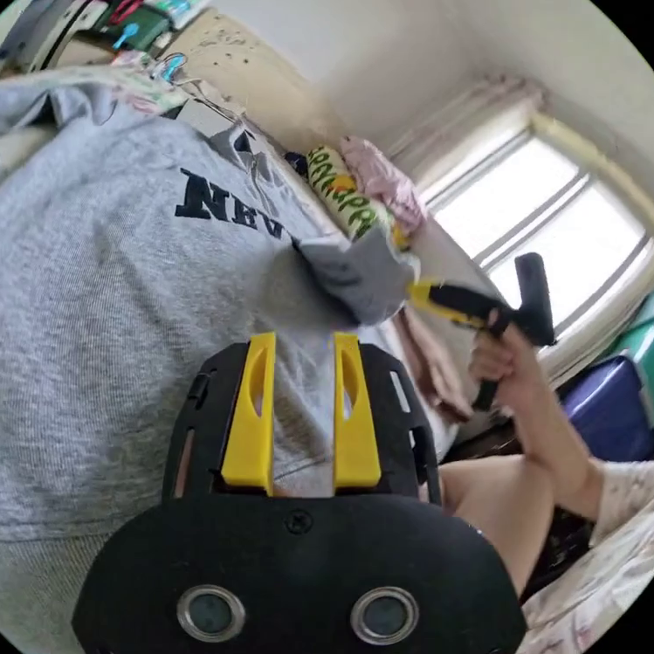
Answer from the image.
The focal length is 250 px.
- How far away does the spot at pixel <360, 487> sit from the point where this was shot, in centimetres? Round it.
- 6 centimetres
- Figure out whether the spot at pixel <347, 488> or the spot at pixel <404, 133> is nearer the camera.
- the spot at pixel <347, 488>
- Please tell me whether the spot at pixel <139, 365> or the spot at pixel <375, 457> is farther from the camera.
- the spot at pixel <139, 365>
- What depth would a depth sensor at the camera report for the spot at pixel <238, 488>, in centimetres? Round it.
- 6 centimetres
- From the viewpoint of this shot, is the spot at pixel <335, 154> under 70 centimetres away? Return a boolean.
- false
